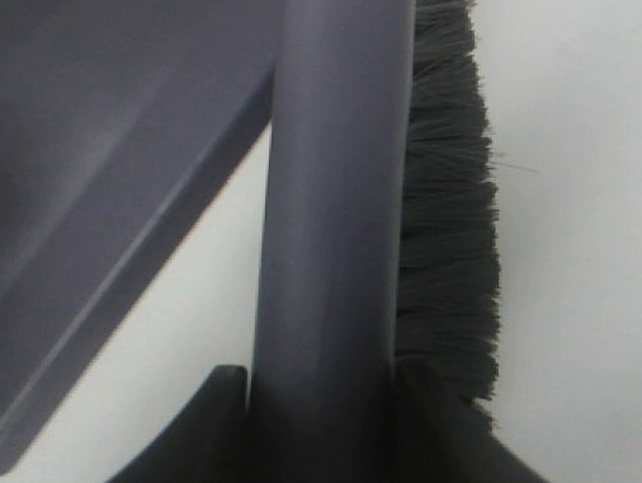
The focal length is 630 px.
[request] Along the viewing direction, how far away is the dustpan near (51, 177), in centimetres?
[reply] 18.0
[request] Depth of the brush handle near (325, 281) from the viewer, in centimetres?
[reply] 10.5
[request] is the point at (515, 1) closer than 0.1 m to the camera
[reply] no
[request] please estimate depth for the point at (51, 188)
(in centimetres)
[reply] 18.0
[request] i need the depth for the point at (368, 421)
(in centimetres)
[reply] 10.5
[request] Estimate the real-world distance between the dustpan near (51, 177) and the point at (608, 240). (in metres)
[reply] 0.167
